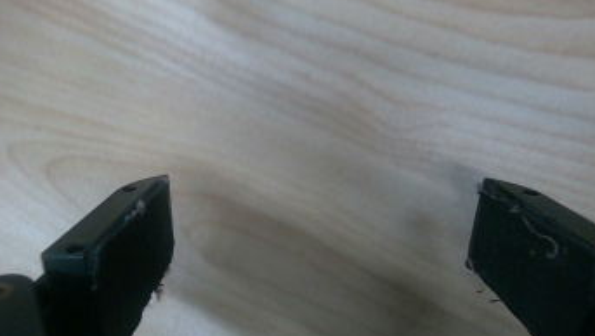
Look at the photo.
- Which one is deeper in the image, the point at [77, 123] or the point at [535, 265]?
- The point at [77, 123]
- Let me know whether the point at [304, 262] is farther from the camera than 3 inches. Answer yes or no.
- Yes
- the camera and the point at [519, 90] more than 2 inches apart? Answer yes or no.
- Yes
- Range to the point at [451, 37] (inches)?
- About 5.0 inches
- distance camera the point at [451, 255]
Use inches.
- About 4.5 inches
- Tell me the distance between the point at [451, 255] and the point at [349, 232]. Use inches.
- About 1.2 inches
